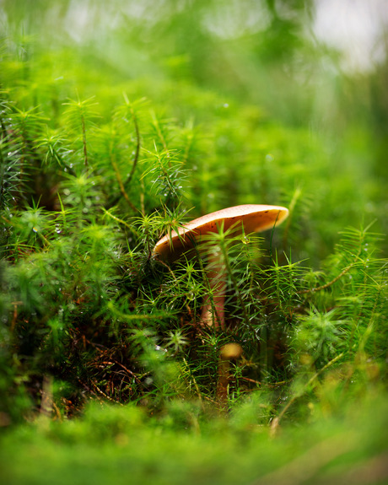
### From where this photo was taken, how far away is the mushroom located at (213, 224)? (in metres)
0.221 metres

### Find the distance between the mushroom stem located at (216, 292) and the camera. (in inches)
8.7 inches

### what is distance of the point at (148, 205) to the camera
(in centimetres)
25.0 centimetres

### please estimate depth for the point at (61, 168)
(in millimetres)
242 millimetres

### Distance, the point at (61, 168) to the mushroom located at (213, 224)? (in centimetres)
8.8 centimetres

